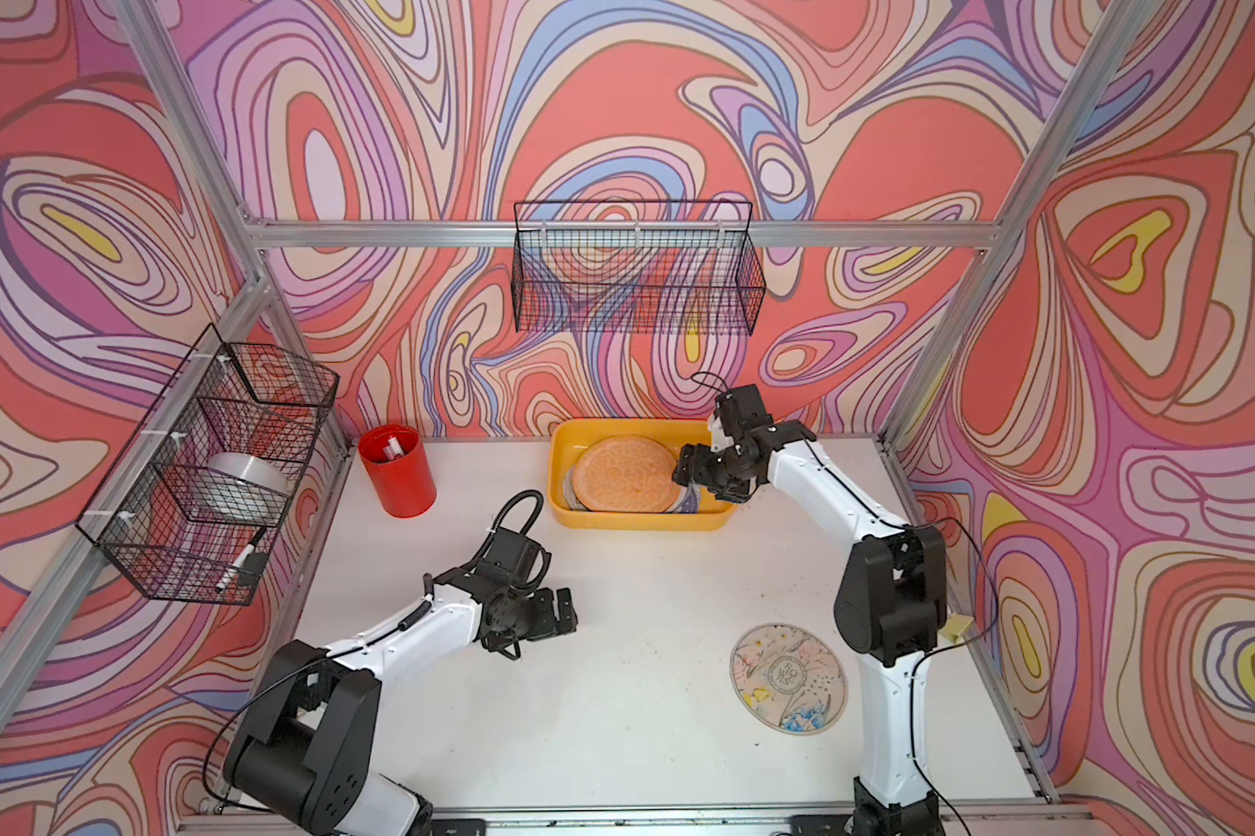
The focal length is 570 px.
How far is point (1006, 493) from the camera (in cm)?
92.2
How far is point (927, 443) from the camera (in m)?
1.15
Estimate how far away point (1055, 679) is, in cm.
83.7
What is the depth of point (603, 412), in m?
1.22
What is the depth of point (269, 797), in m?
0.44
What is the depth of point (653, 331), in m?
1.08
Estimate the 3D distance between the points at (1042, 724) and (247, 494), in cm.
116.9
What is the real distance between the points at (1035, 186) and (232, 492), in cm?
119.3
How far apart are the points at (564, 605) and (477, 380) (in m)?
0.55
